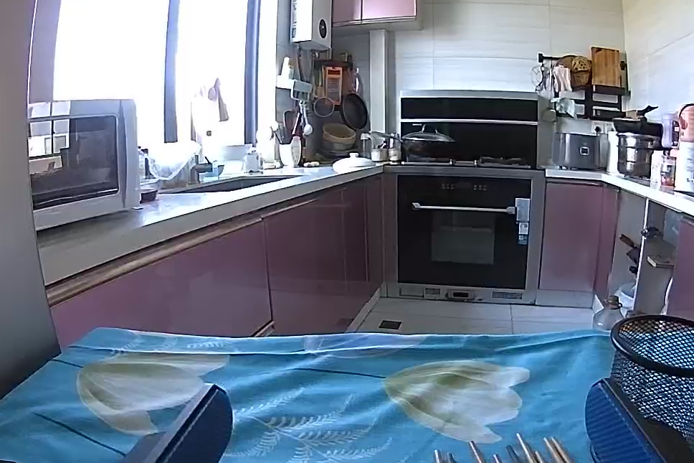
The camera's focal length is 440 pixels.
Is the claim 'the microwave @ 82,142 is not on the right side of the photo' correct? yes
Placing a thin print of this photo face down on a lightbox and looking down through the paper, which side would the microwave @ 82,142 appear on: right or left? right
